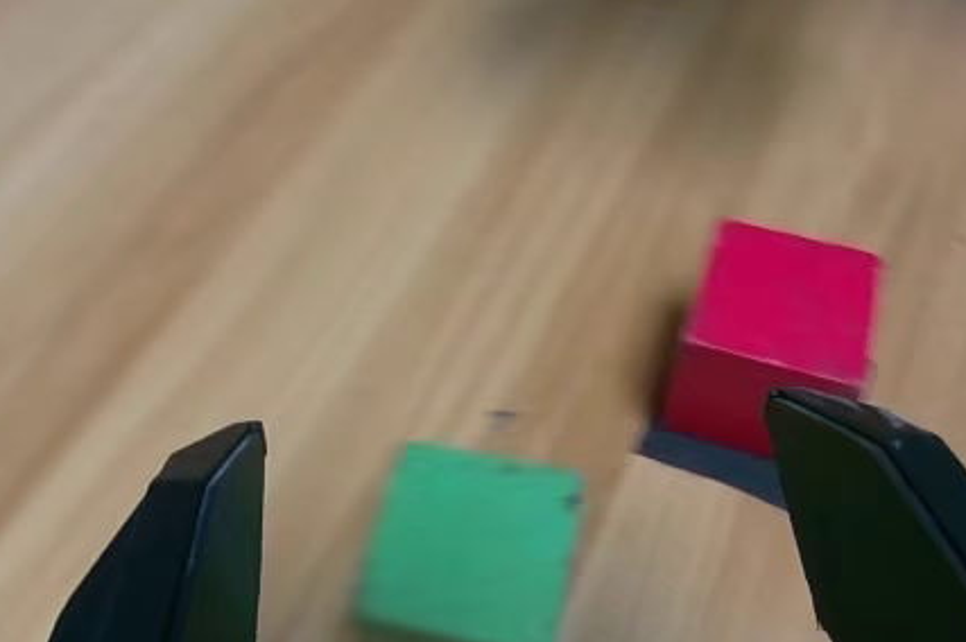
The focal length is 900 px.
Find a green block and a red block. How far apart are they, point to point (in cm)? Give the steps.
Green block: at (469, 566), depth ≈ 18.1 cm
Red block: at (770, 333), depth ≈ 20.3 cm
Difference across the image ≈ 8.5 cm
Depth difference = 20.3 - 18.1 = 2.2 cm
Distance = √(difference across the image² + depth difference²) = √(8.5² + 2.2²) = 8.8 cm
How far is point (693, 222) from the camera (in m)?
0.274
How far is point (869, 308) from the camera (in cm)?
20.4
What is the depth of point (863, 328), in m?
0.202
